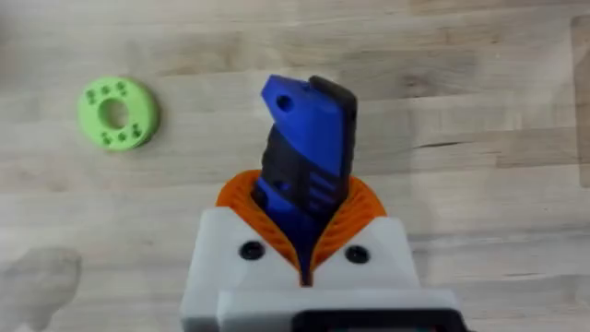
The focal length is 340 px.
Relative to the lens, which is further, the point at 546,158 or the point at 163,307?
the point at 163,307

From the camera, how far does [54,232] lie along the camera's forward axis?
446 millimetres

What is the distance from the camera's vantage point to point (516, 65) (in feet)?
1.287

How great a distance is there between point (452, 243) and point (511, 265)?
0.081 m

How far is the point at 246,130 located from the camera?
0.416 metres

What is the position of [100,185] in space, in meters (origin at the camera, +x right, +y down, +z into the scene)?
(-0.255, 0.031, 0.433)

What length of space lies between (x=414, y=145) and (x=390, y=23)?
0.146 meters

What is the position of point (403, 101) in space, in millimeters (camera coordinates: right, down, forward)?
(125, -72, 404)

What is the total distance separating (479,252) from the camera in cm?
43.0

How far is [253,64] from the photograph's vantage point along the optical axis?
1.320ft

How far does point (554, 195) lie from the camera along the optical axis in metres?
0.415

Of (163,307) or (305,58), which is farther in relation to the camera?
(163,307)

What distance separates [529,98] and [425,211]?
18.1 centimetres

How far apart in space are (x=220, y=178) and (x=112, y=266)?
0.195 meters

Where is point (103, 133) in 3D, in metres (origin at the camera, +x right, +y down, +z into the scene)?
(-0.235, -0.034, 0.405)

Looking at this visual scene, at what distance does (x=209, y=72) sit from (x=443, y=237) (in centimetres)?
35.7

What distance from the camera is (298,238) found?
0.164 meters

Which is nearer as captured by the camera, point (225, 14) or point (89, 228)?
point (225, 14)

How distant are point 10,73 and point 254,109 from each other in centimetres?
30.5

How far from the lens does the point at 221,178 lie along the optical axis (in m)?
0.427

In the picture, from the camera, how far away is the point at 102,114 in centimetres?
40.6
